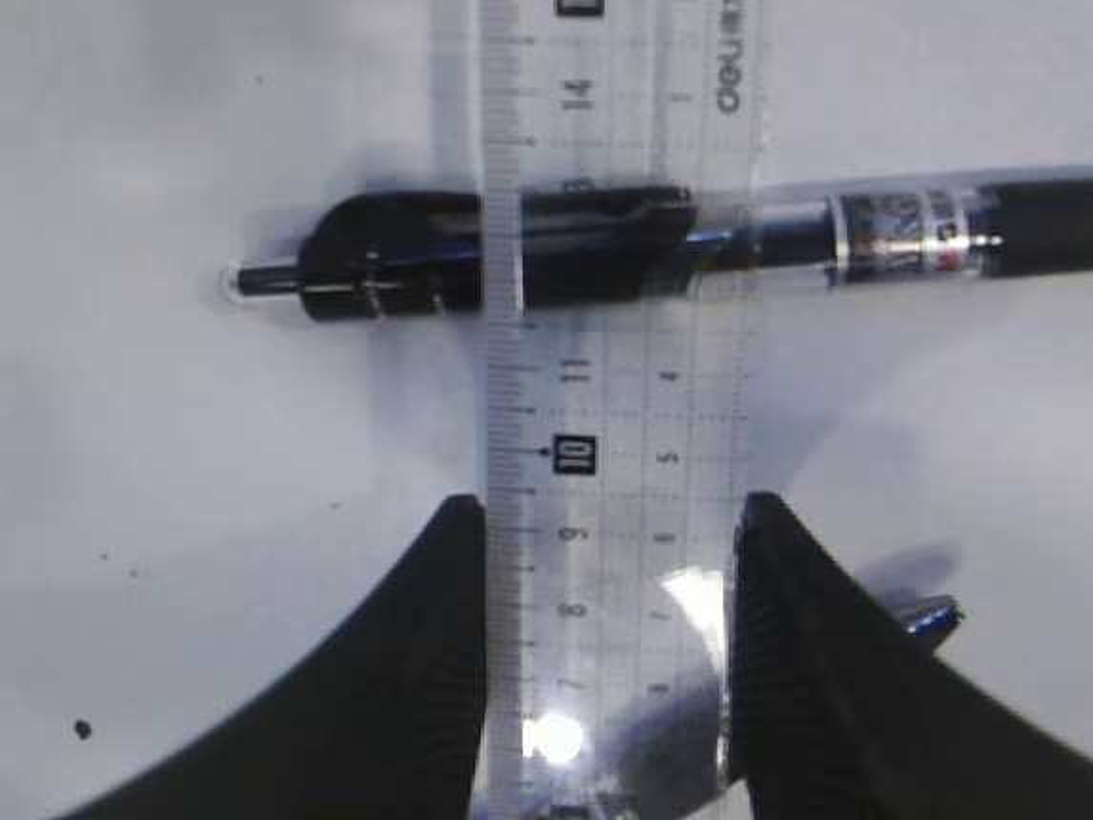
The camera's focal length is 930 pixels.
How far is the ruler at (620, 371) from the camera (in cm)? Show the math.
Real span ≈ 3.3 cm
Opposite edges: (487, 371), (748, 371)
Span in the image = 748 − 487 = 261 px
Distance = focal length × real span ÷ span in the image = 930 × 3.3 ÷ 261 = 11.8 cm
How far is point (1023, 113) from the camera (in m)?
0.116
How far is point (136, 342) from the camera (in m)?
0.127
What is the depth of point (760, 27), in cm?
11.0
